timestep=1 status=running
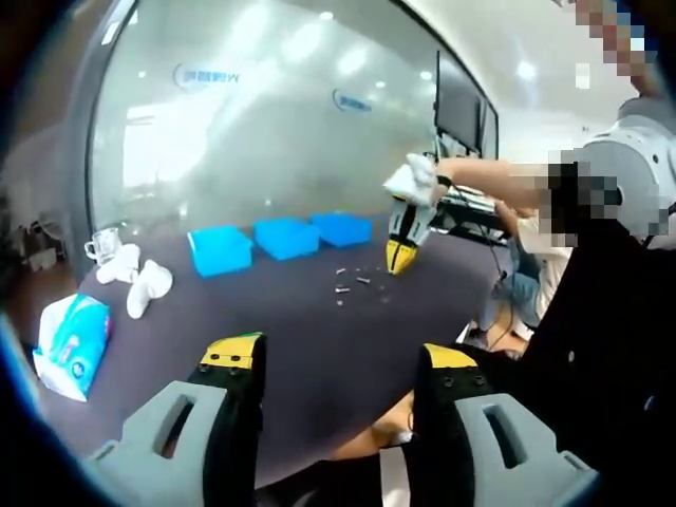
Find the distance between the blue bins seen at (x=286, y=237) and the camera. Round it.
18in
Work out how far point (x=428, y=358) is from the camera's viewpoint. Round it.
3in
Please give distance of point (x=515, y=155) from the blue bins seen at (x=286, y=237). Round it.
165in
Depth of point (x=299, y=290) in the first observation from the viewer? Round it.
14in
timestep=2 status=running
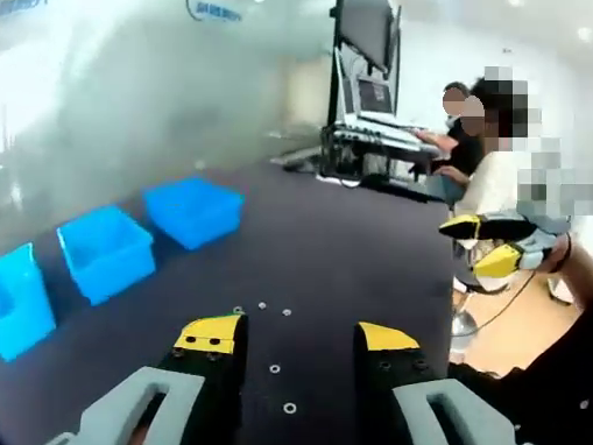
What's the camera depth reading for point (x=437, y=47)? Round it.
89in
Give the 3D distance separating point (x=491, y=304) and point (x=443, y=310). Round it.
56in
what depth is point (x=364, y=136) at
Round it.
26in
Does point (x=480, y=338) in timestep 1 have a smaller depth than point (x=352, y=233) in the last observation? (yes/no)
no
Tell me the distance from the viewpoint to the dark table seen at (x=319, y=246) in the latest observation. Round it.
15in
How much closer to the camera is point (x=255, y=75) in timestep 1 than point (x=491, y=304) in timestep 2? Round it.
22in
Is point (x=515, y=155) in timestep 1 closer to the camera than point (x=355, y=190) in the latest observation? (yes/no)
no
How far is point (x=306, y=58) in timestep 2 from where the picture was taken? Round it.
39in
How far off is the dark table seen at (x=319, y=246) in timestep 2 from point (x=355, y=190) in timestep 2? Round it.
12in
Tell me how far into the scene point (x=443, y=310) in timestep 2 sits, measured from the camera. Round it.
10in
